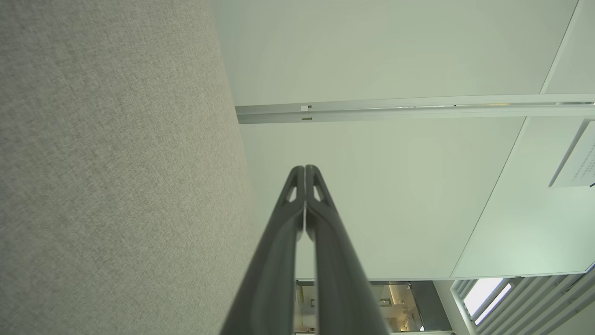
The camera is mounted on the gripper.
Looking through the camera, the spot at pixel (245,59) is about 672 millimeters away.
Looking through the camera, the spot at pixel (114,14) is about 158 millimeters away.
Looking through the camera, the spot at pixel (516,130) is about 746 millimeters away.
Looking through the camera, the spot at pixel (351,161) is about 857 millimeters away.
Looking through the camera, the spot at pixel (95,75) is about 145 millimeters away.
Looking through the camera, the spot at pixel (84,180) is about 138 millimeters away.
